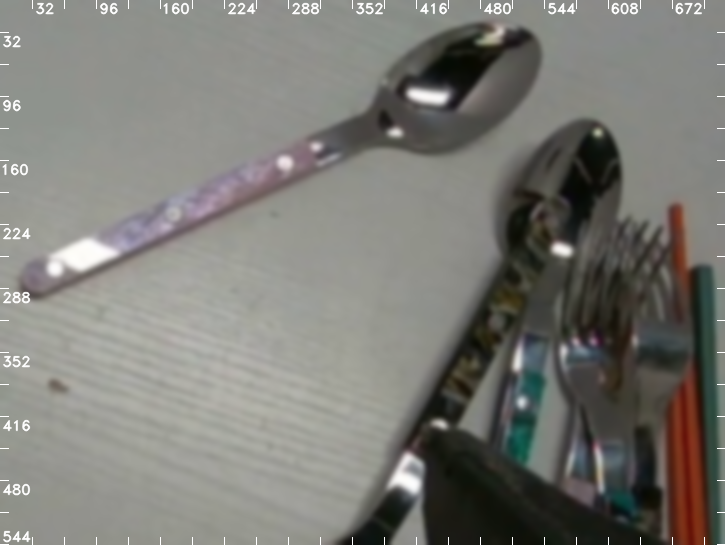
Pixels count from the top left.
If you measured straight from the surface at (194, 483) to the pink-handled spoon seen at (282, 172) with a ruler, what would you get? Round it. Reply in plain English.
approx 12 cm
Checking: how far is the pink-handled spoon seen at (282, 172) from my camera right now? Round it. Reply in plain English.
About 36 cm from the camera.
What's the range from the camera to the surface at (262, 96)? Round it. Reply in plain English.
Maybe 38 cm.
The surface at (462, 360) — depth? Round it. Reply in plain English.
36 cm or so.
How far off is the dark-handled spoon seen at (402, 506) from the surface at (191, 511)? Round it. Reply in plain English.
Just about 7 cm.
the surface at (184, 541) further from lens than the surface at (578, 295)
No
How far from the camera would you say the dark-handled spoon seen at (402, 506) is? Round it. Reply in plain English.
It's 35 cm away.
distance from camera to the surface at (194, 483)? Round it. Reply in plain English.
Around 33 cm.
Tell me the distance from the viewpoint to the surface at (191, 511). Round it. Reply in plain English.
Around 33 cm.
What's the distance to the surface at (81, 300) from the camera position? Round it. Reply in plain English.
Approximately 33 cm.
